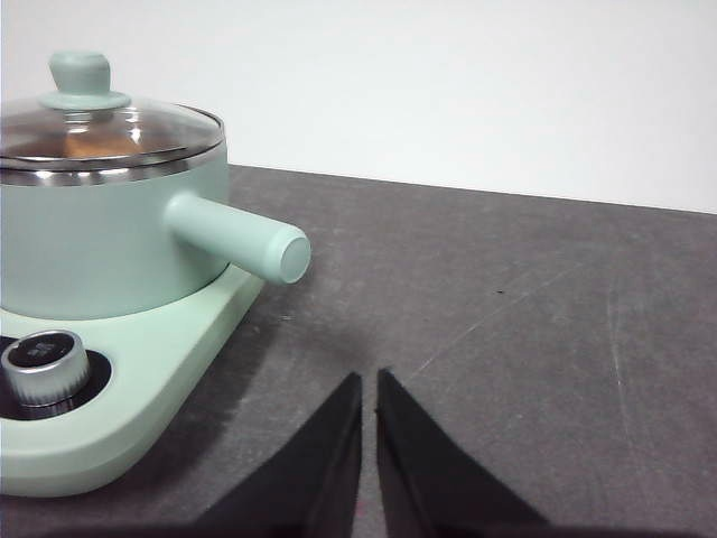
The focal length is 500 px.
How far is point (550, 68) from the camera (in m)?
0.639
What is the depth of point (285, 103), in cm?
70.8
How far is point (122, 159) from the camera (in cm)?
26.2
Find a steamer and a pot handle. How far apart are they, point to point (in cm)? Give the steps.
Steamer: pixel (90, 252), depth ~ 27.2 cm
Pot handle: pixel (238, 238), depth ~ 25.9 cm
Difference in the image plane ~ 8.2 cm
Depth difference = 27.2 - 25.9 = 1.3 cm
Total distance = sqrt(difference in the image plane**2 + depth difference**2) = sqrt(8.2**2 + 1.3**2) = 8.3 cm
